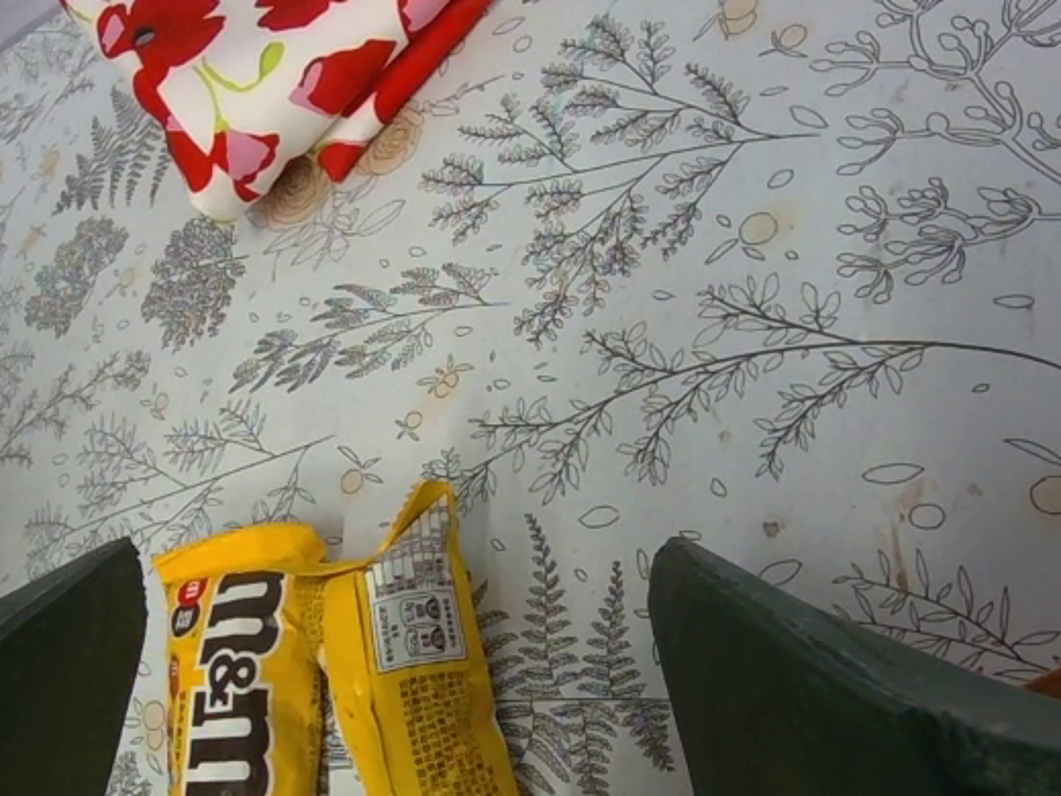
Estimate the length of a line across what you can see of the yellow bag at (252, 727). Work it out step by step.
Physical size: about 4.3 cm
Endpoints: (172, 727), (319, 727)
Size in pixels = 319 - 172 = 147 px
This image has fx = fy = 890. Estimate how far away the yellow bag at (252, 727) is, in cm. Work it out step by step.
Depth = focal length * physical size / size in pixels = 890 * 4.3 / 147 = 26.0 cm
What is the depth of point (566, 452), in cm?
23.4
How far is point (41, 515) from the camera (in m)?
0.371
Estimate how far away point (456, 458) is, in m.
0.254
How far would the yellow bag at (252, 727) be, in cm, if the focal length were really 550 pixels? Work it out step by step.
Depth = focal length * physical size / size in pixels = 550 * 4.3 / 147 = 16.1 cm
